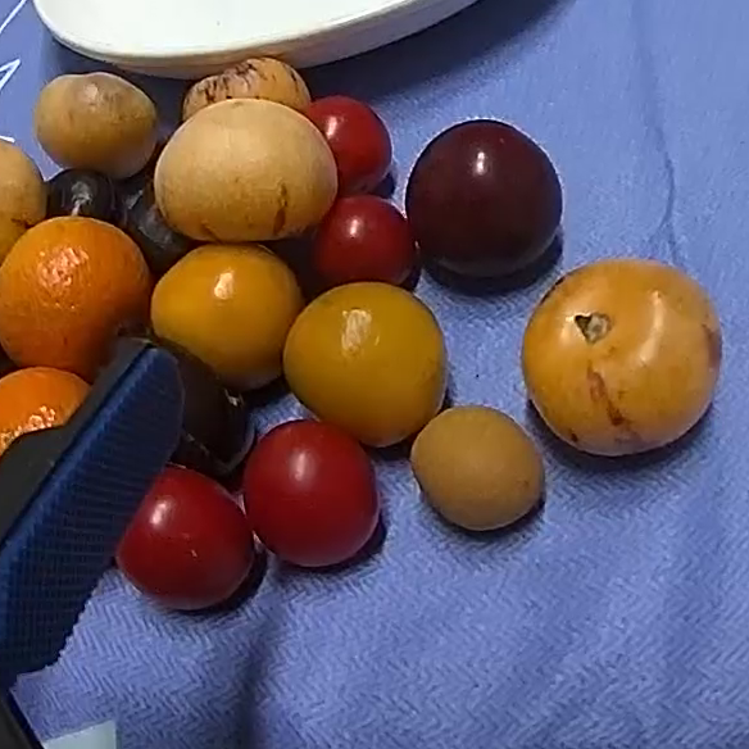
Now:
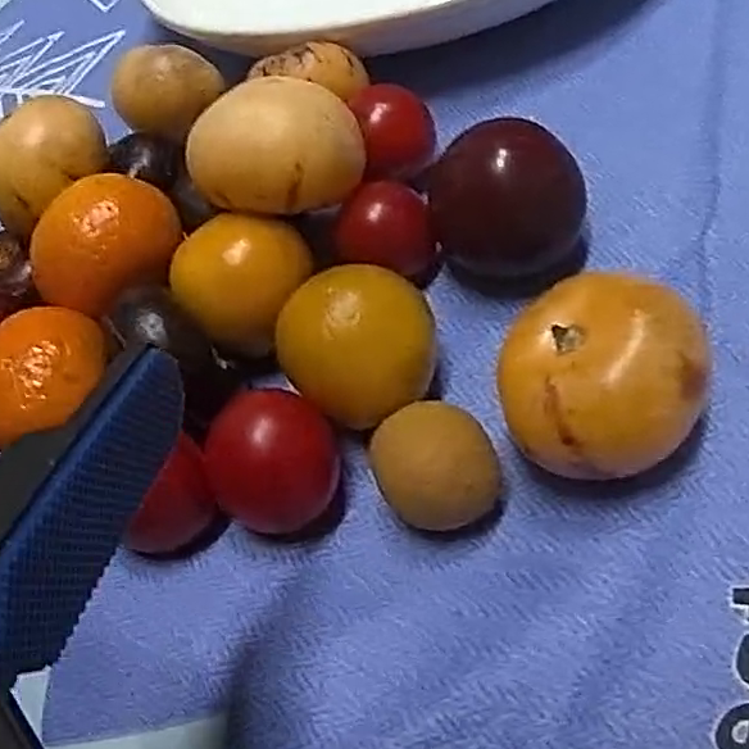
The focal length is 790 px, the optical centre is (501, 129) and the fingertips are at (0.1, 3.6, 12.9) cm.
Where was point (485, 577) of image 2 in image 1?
[547, 565]
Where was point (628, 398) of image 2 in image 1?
[667, 374]
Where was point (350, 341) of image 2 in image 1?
[373, 360]
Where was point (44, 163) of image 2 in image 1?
out of view
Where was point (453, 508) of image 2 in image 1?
[510, 506]
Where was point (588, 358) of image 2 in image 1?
[622, 342]
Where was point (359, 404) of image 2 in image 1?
[386, 421]
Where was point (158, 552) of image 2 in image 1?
[209, 606]
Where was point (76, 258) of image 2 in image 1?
[49, 312]
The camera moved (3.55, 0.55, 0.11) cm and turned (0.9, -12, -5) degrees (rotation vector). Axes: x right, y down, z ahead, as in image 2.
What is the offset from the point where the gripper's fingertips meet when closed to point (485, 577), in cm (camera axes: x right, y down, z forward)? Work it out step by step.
In image 1: (547, 565)
Lens distortion: noticeable, but triangulation still works here
Without the rotation = (547, 565) rotated by (-0.9, 12, 5) degrees = (678, 605)
Parallax in x = 678 − 485 = 193 px
Pixels from centre = 678 − 501 = 177 px
Depth = (focal length × move right − pixels from centre × move ahead) ÷ parallax = (790 × 3.55 − 177 × 0.11) ÷ 193 = (2804.5 − 19.47) ÷ 193 = 2785.03 ÷ 193 = 14.4 cm
Right of the camera ≈ -0.3 cm
Down from the camera ≈ 9.3 cm
Offset = (right, down, depth) − fingertips = (-0.3, 9.3, 14.4) − (0.1, 3.6, 12.9) = (-0.4, 5.7, 1.5) cm
Is that point where the fingertips would close? no
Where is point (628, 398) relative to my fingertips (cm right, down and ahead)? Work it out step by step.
In image 1: (667, 374)
Lens distortion: small
Without the rotation = (667, 374) rotated by (-0.9, 12, 5) degrees = (827, 427)
Parallax in x = 827 − 628 = 199 px
Pixels from centre = 827 − 501 = 326 px
Depth = (focal length × move right − pixels from centre × move ahead) ÷ parallax = (790 × 3.55 − 326 × 0.11) ÷ 199 = (2804.5 − 35.86) ÷ 199 = 2768.64 ÷ 199 = 13.9 cm
Right of the camera ≈ 2.3 cm
Down from the camera ≈ 5.0 cm
Offset = (right, down, depth) − fingertips = (2.3, 5.0, 13.9) − (0.1, 3.6, 12.9) = (2.2, 1.4, 1.0) cm
Is that point where the fingertips would close? maybe
